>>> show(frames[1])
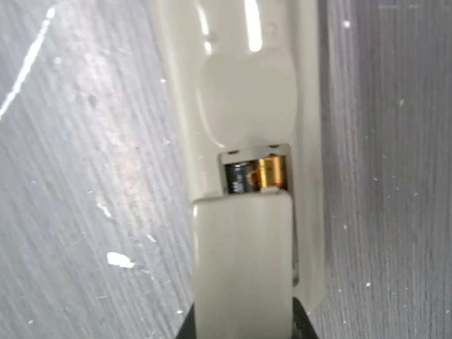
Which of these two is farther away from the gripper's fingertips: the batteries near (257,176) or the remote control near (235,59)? the remote control
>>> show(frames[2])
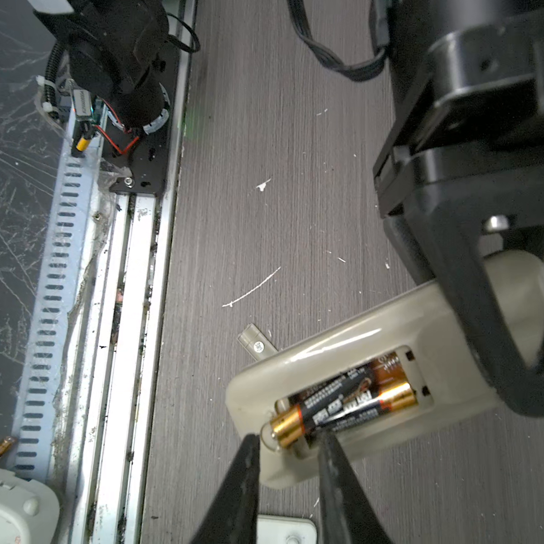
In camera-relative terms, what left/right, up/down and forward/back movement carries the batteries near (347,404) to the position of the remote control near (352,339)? right: 2 mm; up: 23 mm; forward: 1 mm
